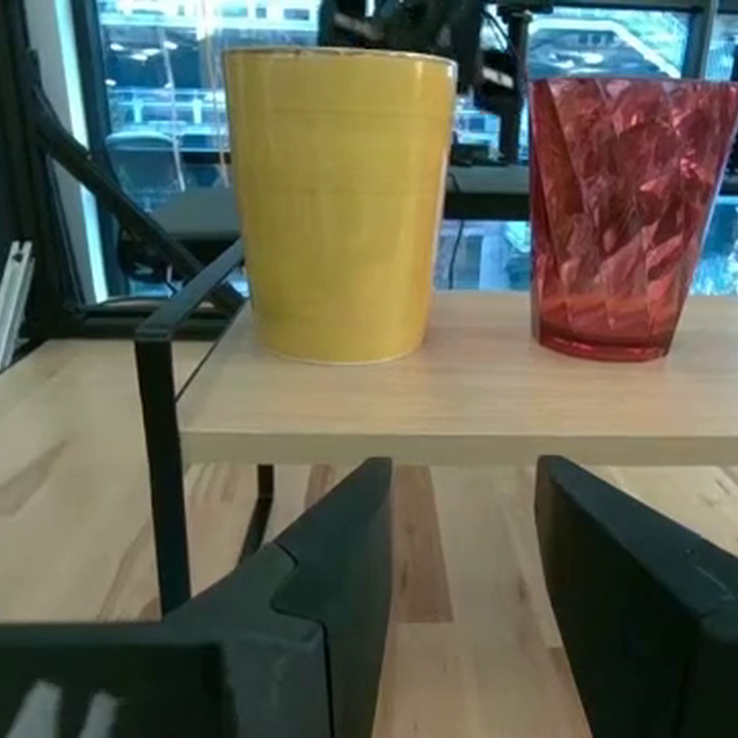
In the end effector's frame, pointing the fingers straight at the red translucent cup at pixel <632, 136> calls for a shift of 7.7 cm to the right and 5.0 cm up.
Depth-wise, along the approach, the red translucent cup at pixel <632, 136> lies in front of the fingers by 18.0 cm.
